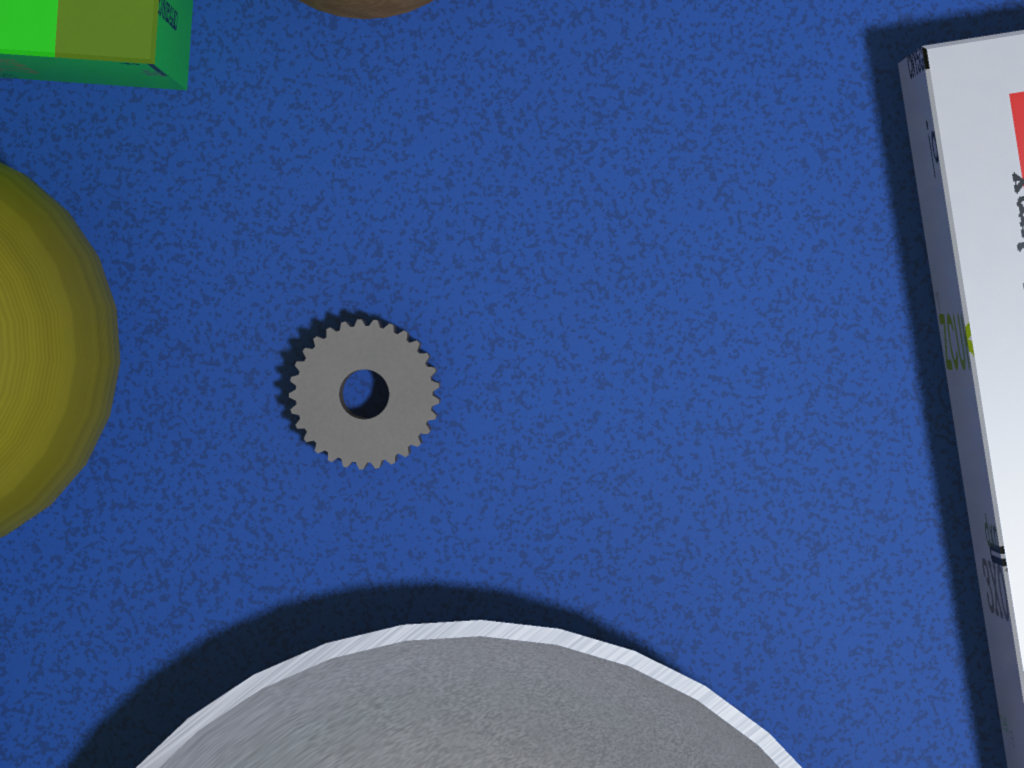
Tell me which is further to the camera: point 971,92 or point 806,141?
point 806,141

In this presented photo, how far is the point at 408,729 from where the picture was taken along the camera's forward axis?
1.974 feet

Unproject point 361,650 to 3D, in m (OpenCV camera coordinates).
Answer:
(-0.028, 0.050, 0.576)

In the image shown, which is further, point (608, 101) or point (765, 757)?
point (608, 101)

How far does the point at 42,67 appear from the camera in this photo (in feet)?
1.912

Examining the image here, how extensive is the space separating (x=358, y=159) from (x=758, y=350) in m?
0.089

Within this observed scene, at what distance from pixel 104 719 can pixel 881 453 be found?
16.5cm

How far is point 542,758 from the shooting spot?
60.6 centimetres

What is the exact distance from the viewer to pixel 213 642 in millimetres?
616

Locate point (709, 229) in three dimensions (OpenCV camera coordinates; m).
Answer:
(0.040, -0.031, 0.615)

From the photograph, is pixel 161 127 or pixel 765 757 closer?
pixel 765 757

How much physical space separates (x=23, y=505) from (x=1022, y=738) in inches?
7.67

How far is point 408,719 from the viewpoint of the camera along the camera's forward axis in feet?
1.969

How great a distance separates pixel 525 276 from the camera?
0.616 meters

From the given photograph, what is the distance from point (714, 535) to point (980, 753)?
0.227 ft

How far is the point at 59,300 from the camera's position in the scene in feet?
1.829

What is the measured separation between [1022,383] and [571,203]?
0.099 metres

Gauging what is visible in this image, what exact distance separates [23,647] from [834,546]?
0.538 feet

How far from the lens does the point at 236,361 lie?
2.020 feet

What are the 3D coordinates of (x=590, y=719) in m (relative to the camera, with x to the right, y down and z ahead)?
(0.015, 0.065, 0.597)

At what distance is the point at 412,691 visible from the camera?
0.594 metres
